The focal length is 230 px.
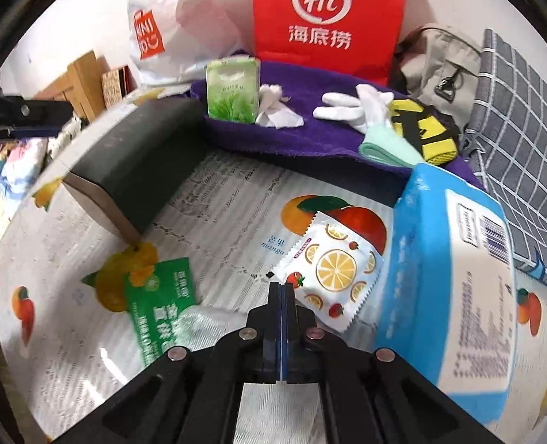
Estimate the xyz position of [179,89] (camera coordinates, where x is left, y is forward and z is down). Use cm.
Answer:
(16.7, 32.4, -23.5)

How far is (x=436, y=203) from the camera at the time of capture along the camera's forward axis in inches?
4.09

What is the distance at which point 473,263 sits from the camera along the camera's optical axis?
3.20 inches

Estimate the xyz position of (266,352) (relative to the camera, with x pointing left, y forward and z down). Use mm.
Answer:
(3, 72, 47)

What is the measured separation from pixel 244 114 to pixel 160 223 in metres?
0.142

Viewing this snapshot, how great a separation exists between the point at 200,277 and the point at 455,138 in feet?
0.927

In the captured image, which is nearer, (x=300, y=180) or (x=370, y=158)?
(x=370, y=158)

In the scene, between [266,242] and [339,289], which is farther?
[266,242]

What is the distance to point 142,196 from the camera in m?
0.145

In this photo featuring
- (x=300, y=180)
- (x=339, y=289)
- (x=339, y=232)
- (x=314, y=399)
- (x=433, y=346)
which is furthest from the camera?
(x=300, y=180)

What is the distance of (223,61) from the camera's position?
19.0cm

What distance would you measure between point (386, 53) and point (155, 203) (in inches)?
13.63

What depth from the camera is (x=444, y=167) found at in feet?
0.575

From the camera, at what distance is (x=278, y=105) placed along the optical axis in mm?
242

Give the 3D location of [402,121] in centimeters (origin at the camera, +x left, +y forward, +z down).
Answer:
(-14.5, 20.8, -11.7)

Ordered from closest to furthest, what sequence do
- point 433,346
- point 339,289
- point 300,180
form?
point 433,346 → point 339,289 → point 300,180

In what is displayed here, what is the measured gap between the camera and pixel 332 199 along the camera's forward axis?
0.179 metres

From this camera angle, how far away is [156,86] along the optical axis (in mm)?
351

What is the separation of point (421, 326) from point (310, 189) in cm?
13.7

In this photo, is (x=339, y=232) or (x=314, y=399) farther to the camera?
(x=339, y=232)

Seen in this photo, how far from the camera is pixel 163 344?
0.112 metres

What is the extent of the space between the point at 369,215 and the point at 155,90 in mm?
430

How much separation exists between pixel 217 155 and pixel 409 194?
0.175 meters
